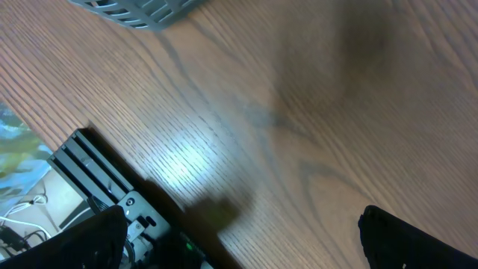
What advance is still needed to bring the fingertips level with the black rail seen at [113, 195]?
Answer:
The along-axis distance from the fingertips to the black rail seen at [113, 195] works out to 6.8 in.
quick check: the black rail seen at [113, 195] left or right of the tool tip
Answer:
Horizontally, the black rail seen at [113, 195] is offset from the gripper to the left.
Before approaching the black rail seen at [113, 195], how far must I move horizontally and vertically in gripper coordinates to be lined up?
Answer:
The in-plane displacement from the gripper axis to the black rail seen at [113, 195] amounts to 6.5 in to the left and 5.3 in down.
